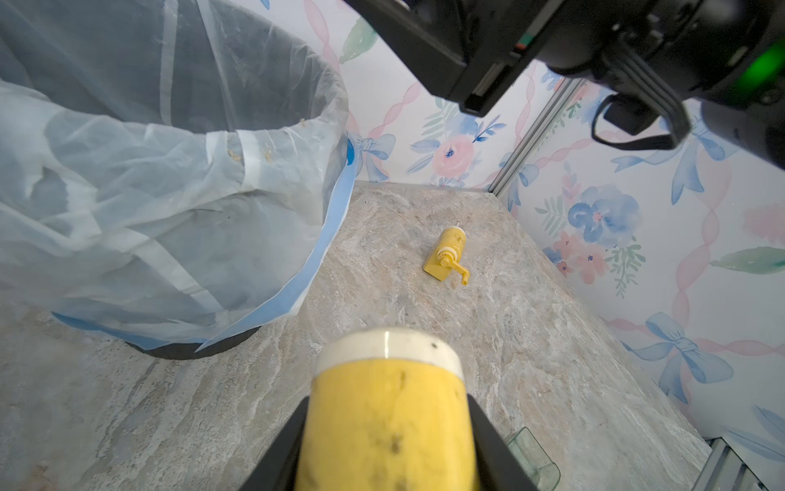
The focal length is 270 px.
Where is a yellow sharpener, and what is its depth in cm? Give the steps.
Position in the image: (442, 260)
Edge pixels: (441, 280), (465, 238)
Span in pixels = √((465 - 441)² + (280 - 238)²) = 48 px
Physical span ≈ 8.9 cm
Distance from the camera = focal length · physical span / span in pixels = 270 · 8.9 / 48 = 50.1 cm
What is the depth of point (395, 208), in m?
0.638
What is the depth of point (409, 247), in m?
0.569
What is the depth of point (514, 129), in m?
0.783
